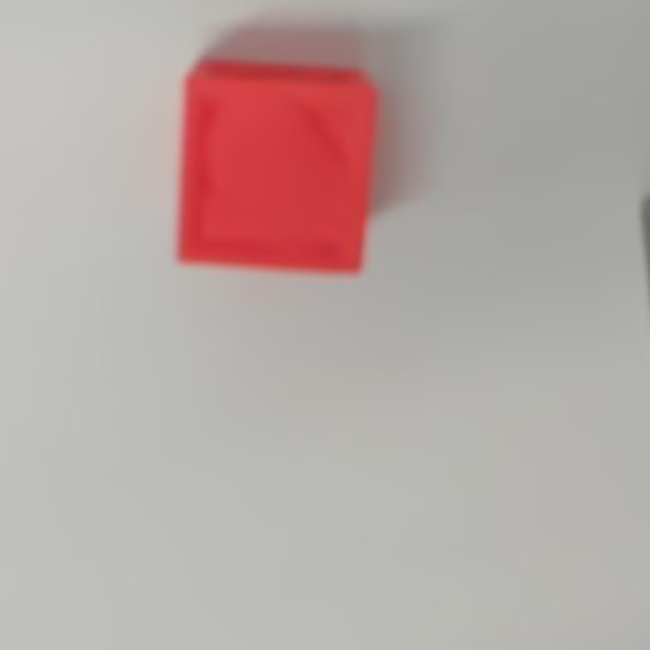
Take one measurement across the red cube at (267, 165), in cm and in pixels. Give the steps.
Real size ≈ 5.3 cm
Edges: (184, 160), (370, 173)
Size in the image = √((370 − 184)² + (173 − 160)²) = 186 px
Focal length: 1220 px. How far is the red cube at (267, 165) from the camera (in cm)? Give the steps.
Distance = focal length × real size / size in the image = 1220 × 5.3 / 186 = 34.8 cm
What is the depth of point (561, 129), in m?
0.395
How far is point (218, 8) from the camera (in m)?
0.385
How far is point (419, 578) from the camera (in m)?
0.443
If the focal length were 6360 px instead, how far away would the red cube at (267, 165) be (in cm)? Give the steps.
Distance = focal length × real size / size in the image = 6360 × 5.3 / 186 = 181.2 cm
